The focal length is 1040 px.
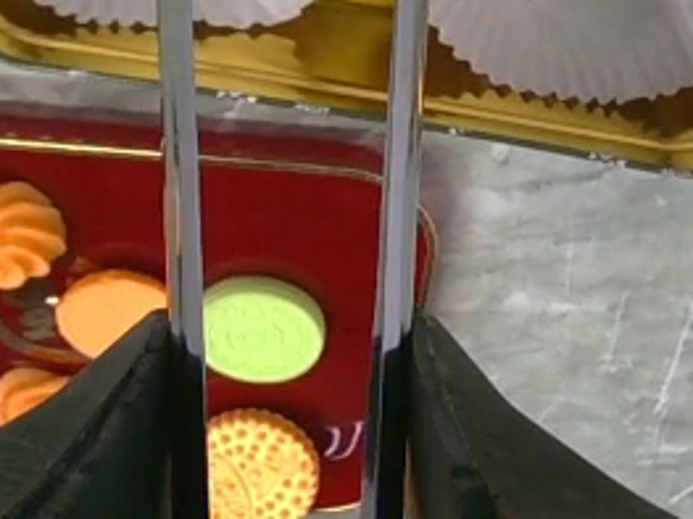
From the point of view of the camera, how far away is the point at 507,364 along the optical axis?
361mm

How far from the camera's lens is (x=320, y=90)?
220 mm

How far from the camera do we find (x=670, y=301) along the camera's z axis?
33.6cm

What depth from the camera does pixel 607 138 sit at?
234mm

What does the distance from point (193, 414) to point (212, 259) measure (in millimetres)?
193

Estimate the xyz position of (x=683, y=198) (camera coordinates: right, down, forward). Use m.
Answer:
(0.099, -0.018, 0.306)

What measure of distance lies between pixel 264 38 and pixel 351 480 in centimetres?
20.0

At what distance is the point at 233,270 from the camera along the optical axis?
0.327 meters

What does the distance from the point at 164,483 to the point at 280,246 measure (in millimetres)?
194

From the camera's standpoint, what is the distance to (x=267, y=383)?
0.367m

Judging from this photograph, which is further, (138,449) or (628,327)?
(628,327)

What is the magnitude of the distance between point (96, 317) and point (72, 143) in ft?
0.256

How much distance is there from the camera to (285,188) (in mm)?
303

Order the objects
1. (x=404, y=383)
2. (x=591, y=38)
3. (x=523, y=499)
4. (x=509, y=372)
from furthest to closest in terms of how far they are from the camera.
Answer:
(x=509, y=372), (x=591, y=38), (x=404, y=383), (x=523, y=499)

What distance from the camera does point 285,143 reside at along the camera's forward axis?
0.951ft

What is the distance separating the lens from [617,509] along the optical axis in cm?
8.0

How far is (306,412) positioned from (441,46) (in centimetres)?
17.6

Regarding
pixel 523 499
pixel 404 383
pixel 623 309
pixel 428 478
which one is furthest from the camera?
pixel 623 309

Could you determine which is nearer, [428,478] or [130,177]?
[428,478]

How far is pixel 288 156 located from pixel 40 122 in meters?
0.071

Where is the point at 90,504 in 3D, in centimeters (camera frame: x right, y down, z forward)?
(-2.2, 2.1, 9.1)

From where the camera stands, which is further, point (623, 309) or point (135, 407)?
point (623, 309)

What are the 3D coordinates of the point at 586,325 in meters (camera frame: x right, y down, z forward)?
(0.079, 0.021, 0.345)
